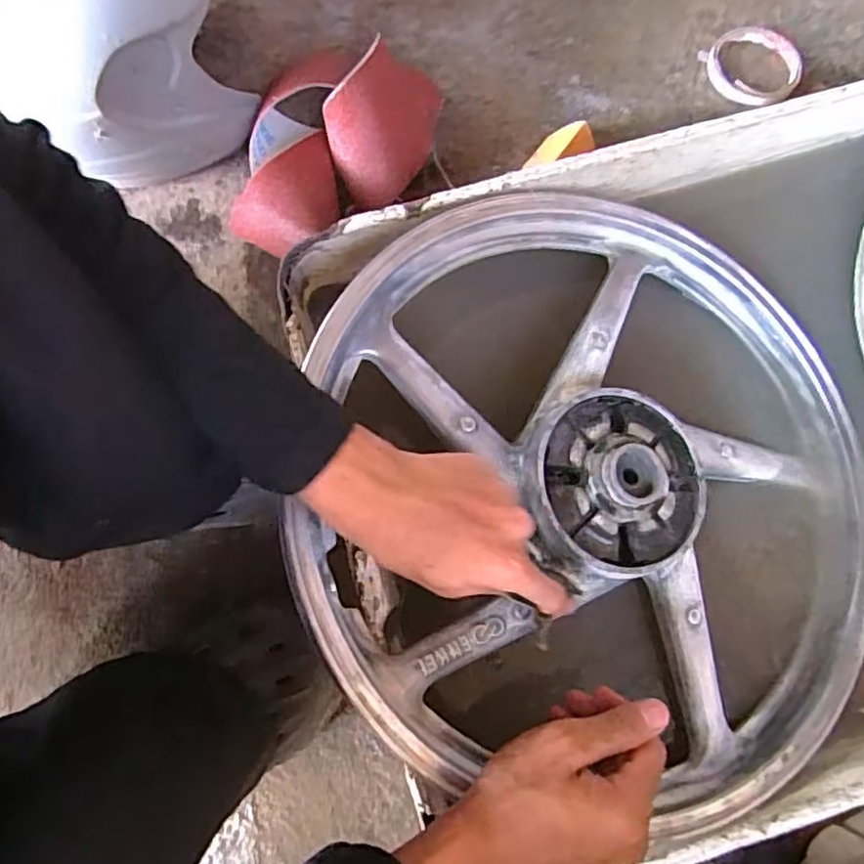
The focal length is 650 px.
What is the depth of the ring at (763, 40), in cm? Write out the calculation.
Edge pixels: (697, 58), (802, 59)
True span ~ 10.5 cm
Span in pixels = sqrt((802 - 697)**2 + (59 - 58)**2) = 105 px
Distance = focal length * true span / span in pixels = 650 * 10.5 / 105 = 65.0 cm
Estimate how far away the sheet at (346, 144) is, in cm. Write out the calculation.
Edge pixels: (403, 61), (253, 246)
True span ~ 20.4 cm
Span in pixels = sqrt((403 - 253)**2 + (246 - 61)**2) = 238 px
Distance = focal length * true span / span in pixels = 650 * 20.4 / 238 = 55.7 cm
